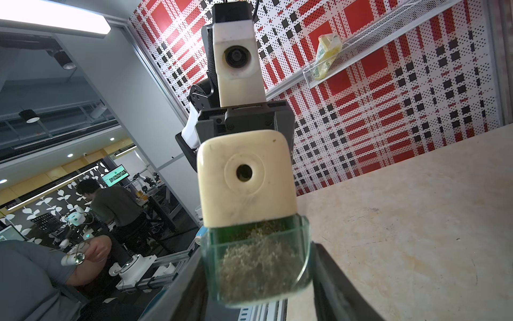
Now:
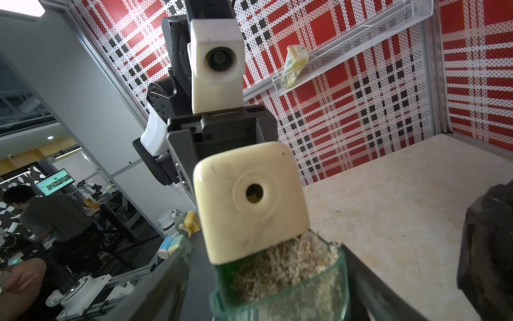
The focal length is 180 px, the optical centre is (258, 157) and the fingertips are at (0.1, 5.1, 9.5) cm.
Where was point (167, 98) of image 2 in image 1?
[206, 97]
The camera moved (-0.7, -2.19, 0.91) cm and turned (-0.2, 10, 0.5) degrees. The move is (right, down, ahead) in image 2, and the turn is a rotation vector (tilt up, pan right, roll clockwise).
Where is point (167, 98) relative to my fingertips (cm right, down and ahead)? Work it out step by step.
In image 1: (206, 97)
Lens distortion: small, but non-square pixels can throw off triangulation
Depth by eye ~ 26.5 cm
Right of the camera ~ -13.4 cm
Down from the camera ~ -8.2 cm
From the fingertips = (right, down, depth) - fingertips = (-13.4, -8.2, 26.5) - (0.1, 5.1, 9.5) = (-13.5, -13.3, 17.0) cm
Between the fingers? no
